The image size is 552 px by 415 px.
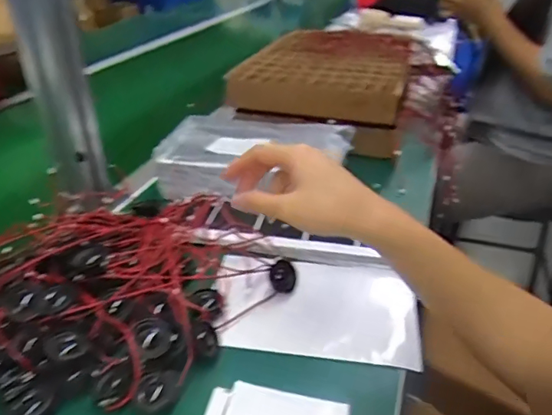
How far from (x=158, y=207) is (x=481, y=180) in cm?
79.8

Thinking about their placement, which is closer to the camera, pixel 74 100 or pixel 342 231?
pixel 342 231

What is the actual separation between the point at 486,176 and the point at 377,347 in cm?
80.6

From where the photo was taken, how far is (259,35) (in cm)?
222.6

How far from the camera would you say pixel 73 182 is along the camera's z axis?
520 millimetres

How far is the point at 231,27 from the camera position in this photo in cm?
208.3

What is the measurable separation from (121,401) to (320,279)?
0.217m

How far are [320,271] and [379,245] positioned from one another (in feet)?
0.476

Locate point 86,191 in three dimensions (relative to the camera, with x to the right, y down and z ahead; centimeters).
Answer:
(-20.6, -1.7, 52.5)

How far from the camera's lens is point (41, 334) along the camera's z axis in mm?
353

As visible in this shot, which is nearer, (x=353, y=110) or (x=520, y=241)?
(x=353, y=110)

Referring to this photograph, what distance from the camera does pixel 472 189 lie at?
1.097 meters

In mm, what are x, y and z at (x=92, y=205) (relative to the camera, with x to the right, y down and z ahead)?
(-201, -2, 531)

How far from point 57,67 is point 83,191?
129 mm

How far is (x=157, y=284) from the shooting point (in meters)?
0.401

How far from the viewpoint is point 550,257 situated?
4.951ft

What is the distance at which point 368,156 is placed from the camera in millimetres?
681

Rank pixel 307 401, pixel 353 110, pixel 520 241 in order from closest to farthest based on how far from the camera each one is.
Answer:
pixel 307 401 → pixel 353 110 → pixel 520 241

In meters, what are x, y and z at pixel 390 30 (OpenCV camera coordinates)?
(0.364, -0.563, 1.588)

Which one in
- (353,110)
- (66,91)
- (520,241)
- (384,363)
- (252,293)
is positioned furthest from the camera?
(520,241)

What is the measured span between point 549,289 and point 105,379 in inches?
64.01

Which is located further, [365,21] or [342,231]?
[365,21]

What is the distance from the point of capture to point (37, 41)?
0.451 metres
